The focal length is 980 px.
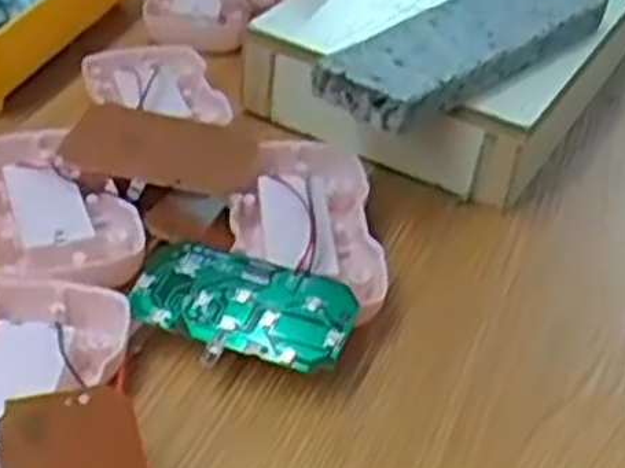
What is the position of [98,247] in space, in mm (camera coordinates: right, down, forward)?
(-76, 5, 348)

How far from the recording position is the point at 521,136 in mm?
386

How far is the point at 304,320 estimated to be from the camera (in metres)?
0.315

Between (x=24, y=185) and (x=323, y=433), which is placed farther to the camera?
(x=24, y=185)

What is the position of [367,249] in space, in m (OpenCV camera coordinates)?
(0.020, 0.006, 0.358)

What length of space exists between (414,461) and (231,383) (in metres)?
0.063

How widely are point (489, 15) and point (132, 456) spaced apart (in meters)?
0.253

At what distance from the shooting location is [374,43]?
0.390 meters

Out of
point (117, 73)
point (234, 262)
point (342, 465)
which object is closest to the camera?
point (342, 465)

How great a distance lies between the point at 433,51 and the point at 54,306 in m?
0.183

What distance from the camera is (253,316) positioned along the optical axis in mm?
320

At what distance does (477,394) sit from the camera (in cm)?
32.4

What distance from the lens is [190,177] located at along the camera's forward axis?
0.375m

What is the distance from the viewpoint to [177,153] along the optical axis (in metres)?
0.378

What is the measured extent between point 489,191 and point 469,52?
0.058 metres

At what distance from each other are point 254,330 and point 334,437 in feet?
0.141

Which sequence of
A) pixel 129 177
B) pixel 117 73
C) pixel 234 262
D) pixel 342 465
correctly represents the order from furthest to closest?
pixel 117 73, pixel 129 177, pixel 234 262, pixel 342 465

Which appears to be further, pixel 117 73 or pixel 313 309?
pixel 117 73

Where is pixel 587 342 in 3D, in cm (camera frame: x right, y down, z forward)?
(9.9, 3.9, 35.2)

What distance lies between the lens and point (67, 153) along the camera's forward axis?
0.382m

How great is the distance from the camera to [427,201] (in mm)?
415

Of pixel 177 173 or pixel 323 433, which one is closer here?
pixel 323 433

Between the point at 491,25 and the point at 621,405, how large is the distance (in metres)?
0.173
